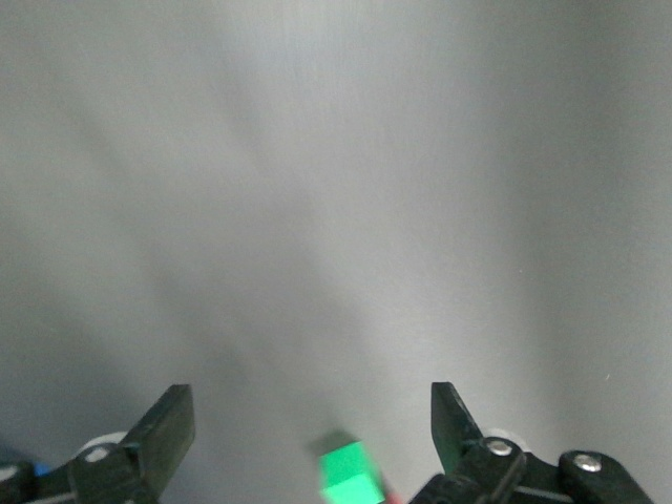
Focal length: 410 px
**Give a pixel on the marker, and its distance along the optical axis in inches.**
no marker in this image

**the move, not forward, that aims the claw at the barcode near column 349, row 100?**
no barcode visible

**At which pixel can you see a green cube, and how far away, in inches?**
column 351, row 475, 12.6 in

